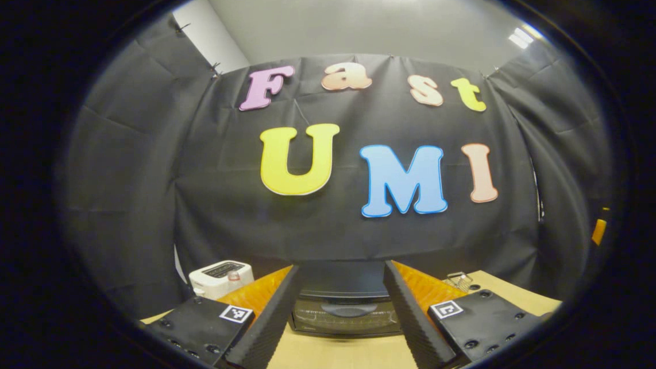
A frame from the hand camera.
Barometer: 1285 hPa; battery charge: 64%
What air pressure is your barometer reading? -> 1285 hPa
From this vantage point, how far off is the white toaster-like appliance near <221, 278>? Use a full sentence. -> Seen from the camera, the white toaster-like appliance near <221, 278> lies at a depth of 41.3 cm.
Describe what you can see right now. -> My two gripper fingers point toward a light wooden surface with a dark appliance and a white one on it, in front of black cloth with colourful letters spelling "Fast UMI".
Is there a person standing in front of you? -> No, I don't see anyone in view.
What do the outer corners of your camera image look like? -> They are dark, because the wide-angle view is a rounded shape with black around it.
Could you tell me how far apart the white toaster-like appliance near <221, 278> and the point near <344, 312> really are? Use a full sentence. -> Between the white toaster-like appliance near <221, 278> and the point near <344, 312>, the distance is 37.0 cm.
What's the range from the camera to the point near <344, 312>? Use a full sentence. -> The camera is separated from the point near <344, 312> by 30.6 cm.
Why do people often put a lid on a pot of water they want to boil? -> A lid keeps heat in, so the water boils faster.
